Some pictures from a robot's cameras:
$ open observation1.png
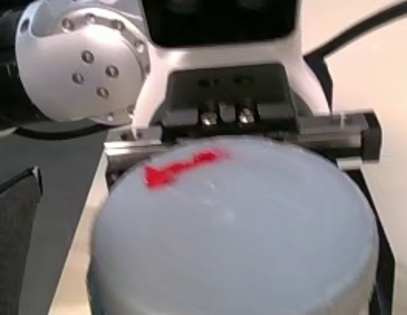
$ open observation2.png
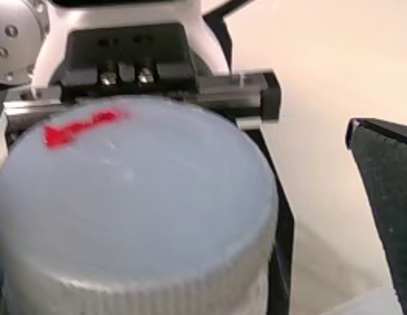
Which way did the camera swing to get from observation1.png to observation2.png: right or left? right
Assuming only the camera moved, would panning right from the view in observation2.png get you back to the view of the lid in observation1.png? no
